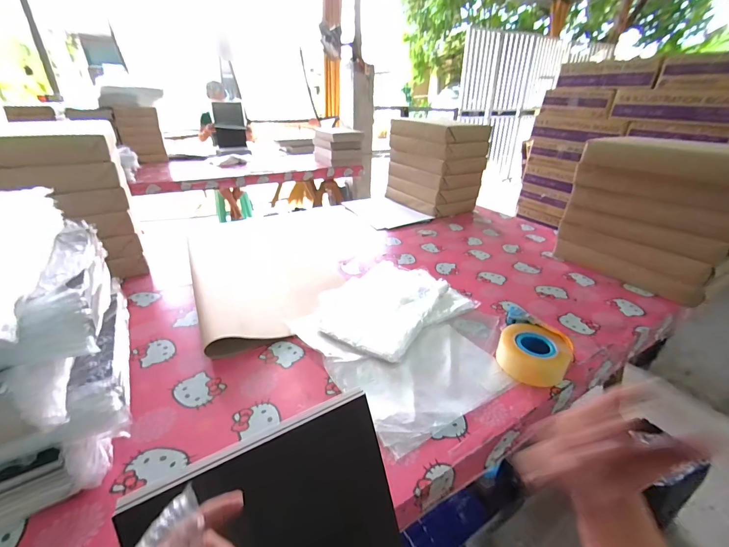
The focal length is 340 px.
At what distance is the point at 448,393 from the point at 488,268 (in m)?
0.558

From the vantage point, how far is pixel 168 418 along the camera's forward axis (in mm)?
548

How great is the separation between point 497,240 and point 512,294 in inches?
15.16

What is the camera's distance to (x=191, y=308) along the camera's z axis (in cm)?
81.5

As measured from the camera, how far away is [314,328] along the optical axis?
0.727m

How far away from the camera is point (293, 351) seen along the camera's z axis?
0.692 m

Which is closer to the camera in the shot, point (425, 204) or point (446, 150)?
point (446, 150)

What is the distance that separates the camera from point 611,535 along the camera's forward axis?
274 mm

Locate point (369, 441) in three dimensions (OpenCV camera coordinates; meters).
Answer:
(0.007, 0.204, 0.408)

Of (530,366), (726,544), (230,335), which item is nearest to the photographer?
(530,366)

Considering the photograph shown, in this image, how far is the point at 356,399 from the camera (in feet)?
1.344

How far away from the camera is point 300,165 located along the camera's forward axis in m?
2.550

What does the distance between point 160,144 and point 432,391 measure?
103.44 inches

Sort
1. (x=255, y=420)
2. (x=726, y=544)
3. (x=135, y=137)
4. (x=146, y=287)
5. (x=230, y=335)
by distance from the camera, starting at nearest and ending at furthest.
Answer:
(x=255, y=420) → (x=230, y=335) → (x=146, y=287) → (x=726, y=544) → (x=135, y=137)

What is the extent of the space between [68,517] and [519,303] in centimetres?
91.8

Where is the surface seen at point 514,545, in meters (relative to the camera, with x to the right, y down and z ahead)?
(0.521, 0.943, 1.165)

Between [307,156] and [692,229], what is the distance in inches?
90.72

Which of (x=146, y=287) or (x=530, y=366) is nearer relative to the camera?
(x=530, y=366)

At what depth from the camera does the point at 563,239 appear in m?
1.154

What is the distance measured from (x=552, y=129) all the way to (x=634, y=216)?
3.662 feet

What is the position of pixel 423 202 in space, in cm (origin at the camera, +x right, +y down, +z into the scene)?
(26.1, -31.1, 148.0)

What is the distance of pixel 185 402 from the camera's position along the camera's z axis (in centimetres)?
57.4

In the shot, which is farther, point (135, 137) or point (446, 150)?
point (135, 137)
